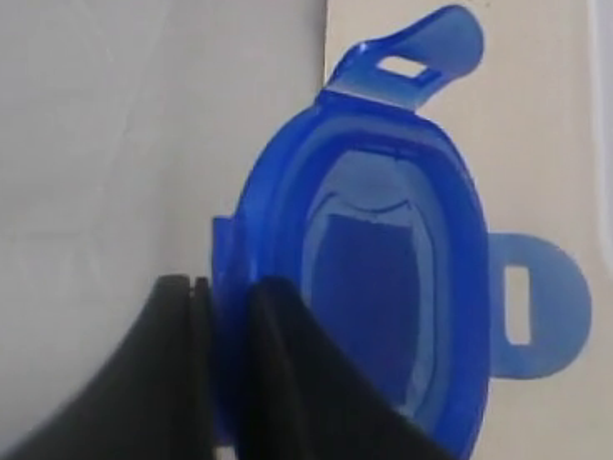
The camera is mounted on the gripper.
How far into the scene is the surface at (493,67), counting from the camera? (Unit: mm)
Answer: Estimated at 496mm.
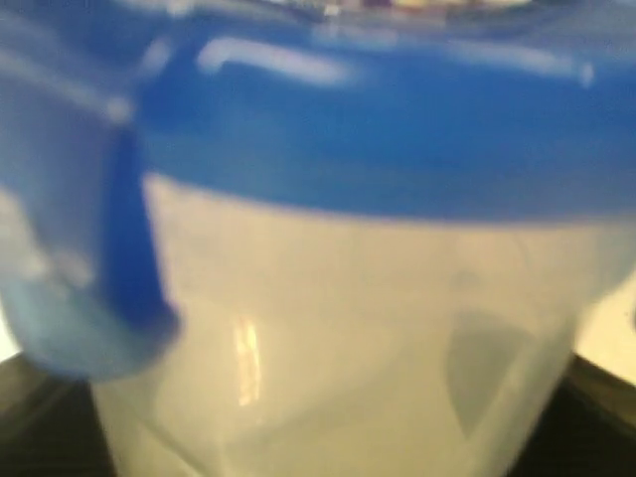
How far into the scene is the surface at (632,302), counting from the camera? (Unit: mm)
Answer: Estimated at 203mm.
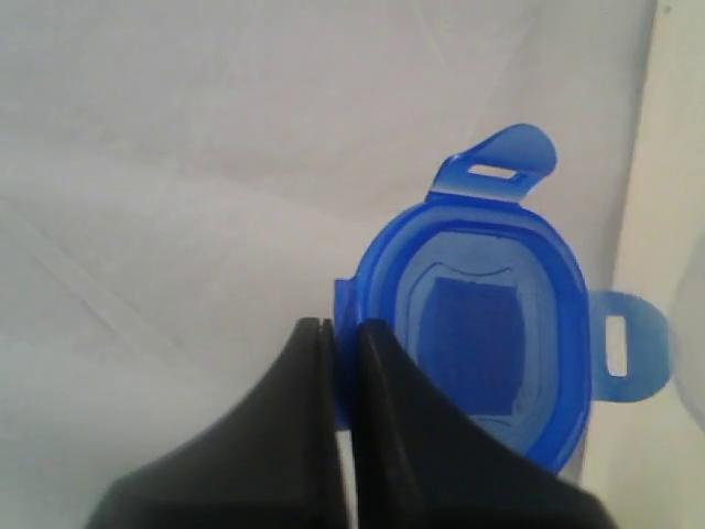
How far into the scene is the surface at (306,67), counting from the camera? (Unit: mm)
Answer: Estimated at 548mm.
